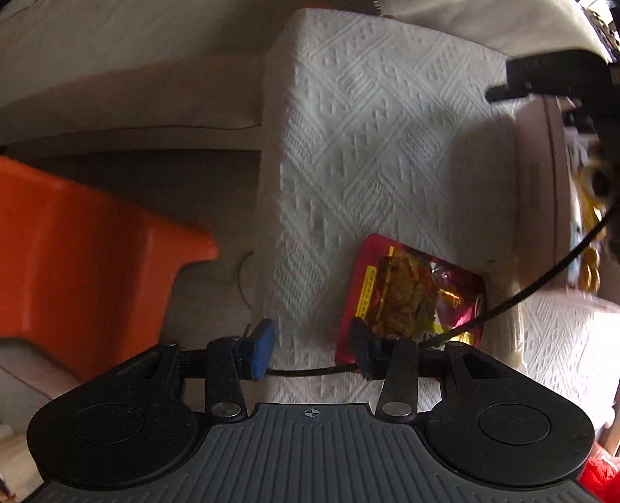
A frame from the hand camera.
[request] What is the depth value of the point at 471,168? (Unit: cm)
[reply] About 21.3 centimeters
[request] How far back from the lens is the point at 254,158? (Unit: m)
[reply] About 0.728 meters
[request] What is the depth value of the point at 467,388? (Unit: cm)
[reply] About 6.3 centimeters
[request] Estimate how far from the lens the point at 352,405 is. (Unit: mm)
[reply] About 63 millimeters
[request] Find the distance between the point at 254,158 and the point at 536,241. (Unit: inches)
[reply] About 26.8 inches
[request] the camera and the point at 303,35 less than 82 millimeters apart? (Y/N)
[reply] N
